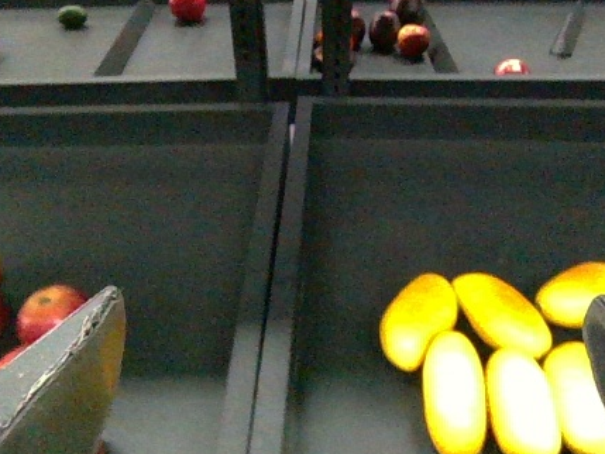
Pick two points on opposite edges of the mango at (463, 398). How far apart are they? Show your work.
Actual size: about 5.3 cm
Edges: (423, 400), (485, 397)
Size in the image = sqrt((485 - 423)^2 + (400 - 397)^2) = 62 px
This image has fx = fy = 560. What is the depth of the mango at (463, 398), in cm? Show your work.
Depth = focal length * actual size / size in the image = 560 * 5.3 / 62 = 47.9 cm
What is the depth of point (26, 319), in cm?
56.1
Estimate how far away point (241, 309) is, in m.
0.550
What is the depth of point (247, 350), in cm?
50.8
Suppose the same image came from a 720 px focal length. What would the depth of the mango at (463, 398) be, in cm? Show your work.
Depth = focal length * actual size / size in the image = 720 * 5.3 / 62 = 61.5 cm
